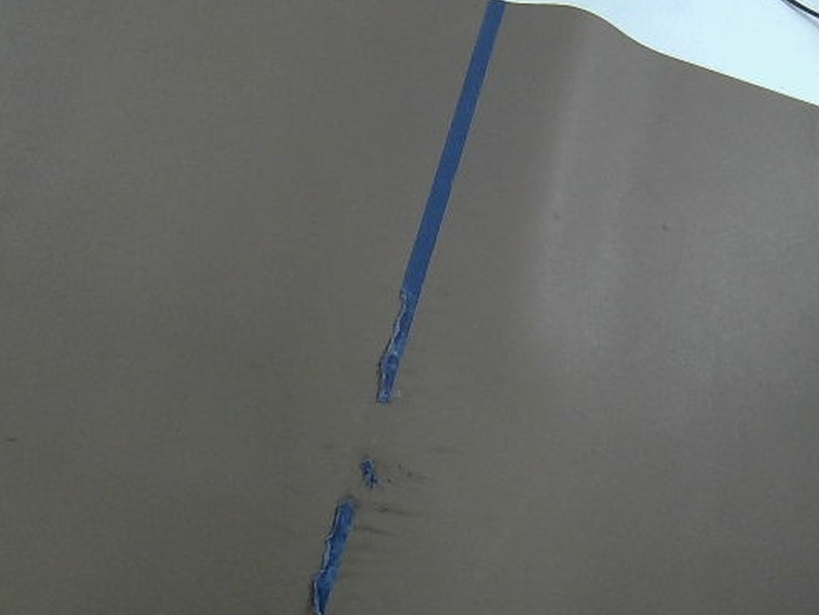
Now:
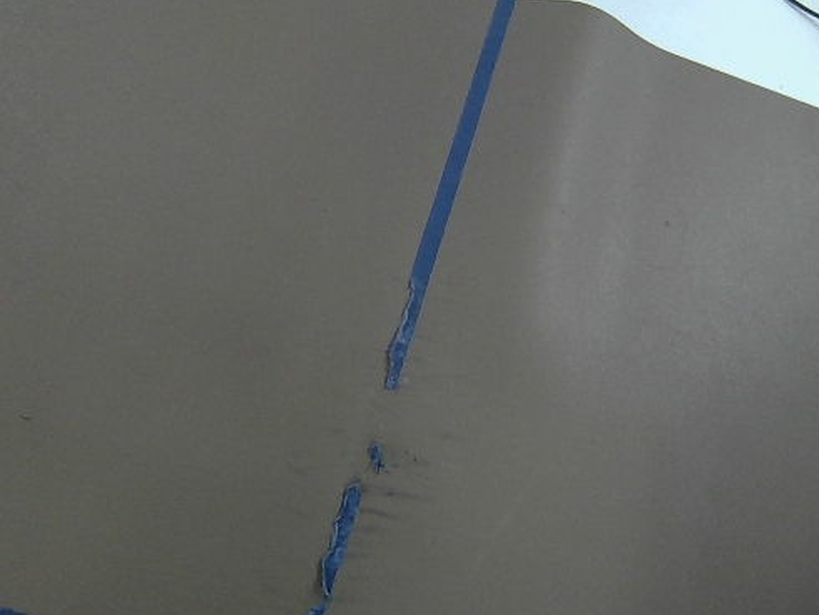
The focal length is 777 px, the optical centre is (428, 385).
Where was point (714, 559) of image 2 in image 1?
[721, 571]
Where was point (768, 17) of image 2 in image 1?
[766, 17]
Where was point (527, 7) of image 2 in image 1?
[516, 12]
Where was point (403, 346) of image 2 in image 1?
[395, 358]
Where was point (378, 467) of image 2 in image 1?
[371, 482]
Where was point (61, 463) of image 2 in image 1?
[46, 485]
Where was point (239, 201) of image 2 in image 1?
[227, 215]
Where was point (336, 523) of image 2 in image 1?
[329, 542]
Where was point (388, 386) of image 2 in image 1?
[380, 400]
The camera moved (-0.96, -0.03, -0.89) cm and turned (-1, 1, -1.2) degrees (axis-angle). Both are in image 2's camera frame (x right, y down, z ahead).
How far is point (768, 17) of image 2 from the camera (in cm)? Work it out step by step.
Match in image 1: (766, 17)
Lens distortion: small
With the camera's turn undone = (766, 17) rotated by (1, -1, 1.2) degrees = (760, 10)
Disparity in x = 760 - 768 = -8 px, too small to triangulate
Estimated depth: about 63.8 cm
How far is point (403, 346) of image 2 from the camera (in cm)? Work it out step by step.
Match in image 1: (395, 358)
Lens distortion: small
With the camera's turn undone = (395, 358) rotated by (1, -1, 1.2) degrees = (382, 344)
Disparity in x = 382 - 403 = -21 px
Pixels from centre = 382 - 428 = -46 px
Depth = (focal length * move right - pixels from centre * move ahead) / disparity = (777 * (-0.96) - (-46) * (-0.89)) / (-21) = (-745.92 - 40.94) / (-21) = -786.86 / (-21) = 37.5 cm
